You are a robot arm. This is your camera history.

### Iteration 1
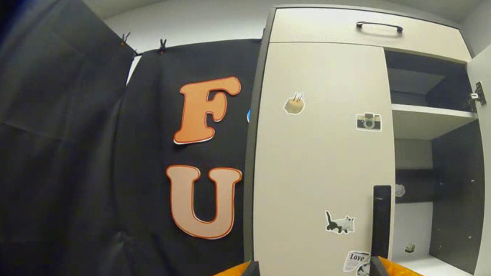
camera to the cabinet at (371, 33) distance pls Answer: 434 millimeters.
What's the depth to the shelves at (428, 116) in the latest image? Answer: 391 millimeters.

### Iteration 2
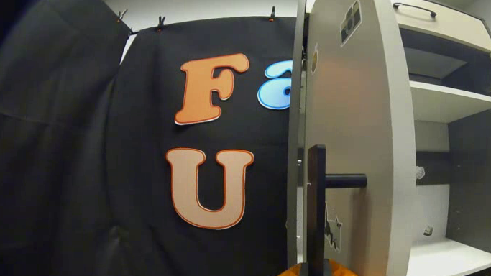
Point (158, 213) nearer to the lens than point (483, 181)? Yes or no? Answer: No.
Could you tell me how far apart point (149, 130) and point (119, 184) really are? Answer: 244 millimeters.
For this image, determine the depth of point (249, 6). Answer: 772 millimeters.
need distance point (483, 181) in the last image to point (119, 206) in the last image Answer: 1038 millimeters.
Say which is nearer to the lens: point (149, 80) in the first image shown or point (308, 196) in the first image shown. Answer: Point (308, 196) in the first image shown.
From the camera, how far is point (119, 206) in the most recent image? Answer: 712 millimeters.
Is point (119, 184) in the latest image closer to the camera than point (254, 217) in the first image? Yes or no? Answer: No.
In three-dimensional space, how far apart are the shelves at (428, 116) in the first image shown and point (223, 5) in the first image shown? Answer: 1962 millimeters.
